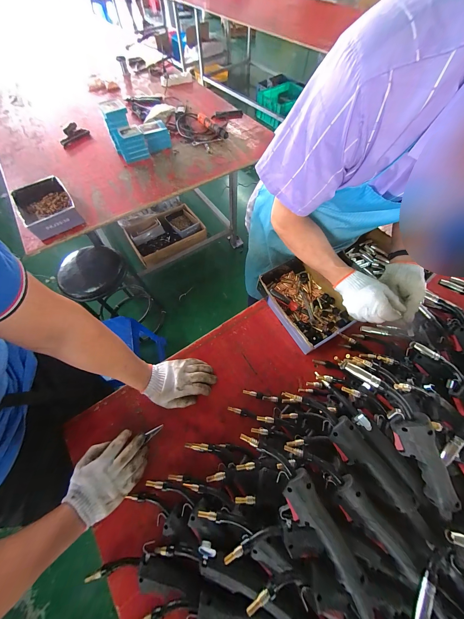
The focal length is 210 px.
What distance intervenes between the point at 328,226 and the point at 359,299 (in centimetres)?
19.0

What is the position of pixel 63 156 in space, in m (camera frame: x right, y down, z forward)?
(-0.849, -0.769, 1.081)

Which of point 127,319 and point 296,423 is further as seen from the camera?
point 127,319

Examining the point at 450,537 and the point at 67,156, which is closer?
the point at 450,537

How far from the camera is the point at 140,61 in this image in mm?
1576

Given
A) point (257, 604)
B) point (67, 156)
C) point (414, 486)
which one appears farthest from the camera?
point (67, 156)

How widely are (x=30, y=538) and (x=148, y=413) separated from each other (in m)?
0.246

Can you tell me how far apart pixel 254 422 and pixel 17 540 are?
1.399ft

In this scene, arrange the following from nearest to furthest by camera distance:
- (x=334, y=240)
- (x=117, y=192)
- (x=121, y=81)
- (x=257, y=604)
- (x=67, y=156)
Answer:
1. (x=257, y=604)
2. (x=334, y=240)
3. (x=117, y=192)
4. (x=67, y=156)
5. (x=121, y=81)

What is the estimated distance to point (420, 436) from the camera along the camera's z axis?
12.81 inches

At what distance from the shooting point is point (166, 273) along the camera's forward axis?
65.28 inches

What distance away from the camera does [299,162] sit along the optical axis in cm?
35.3

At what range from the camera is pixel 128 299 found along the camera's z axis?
157.8 cm

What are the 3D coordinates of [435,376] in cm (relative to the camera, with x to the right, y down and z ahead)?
(43.9, 14.6, 46.4)

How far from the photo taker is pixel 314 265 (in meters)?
0.534

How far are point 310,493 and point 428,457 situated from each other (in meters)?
0.191

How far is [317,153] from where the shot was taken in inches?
12.72

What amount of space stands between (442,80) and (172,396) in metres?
0.653

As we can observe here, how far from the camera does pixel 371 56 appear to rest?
23.2cm

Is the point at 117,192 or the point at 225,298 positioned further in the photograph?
the point at 225,298

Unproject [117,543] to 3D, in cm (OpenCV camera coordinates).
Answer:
(-23.0, 47.0, 43.3)

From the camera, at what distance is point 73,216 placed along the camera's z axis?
2.637 feet

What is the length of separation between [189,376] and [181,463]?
0.190m
